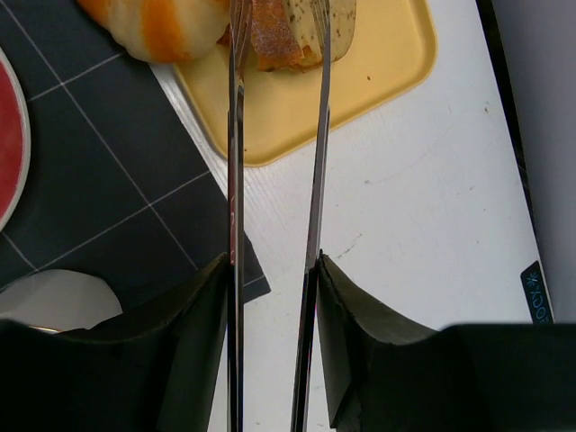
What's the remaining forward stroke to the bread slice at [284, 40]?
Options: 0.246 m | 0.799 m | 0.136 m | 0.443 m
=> 0.136 m
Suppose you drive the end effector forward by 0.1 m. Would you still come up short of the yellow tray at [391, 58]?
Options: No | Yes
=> Yes
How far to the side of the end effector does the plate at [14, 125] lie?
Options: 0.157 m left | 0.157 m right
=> 0.157 m left
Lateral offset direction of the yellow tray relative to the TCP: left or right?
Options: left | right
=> right
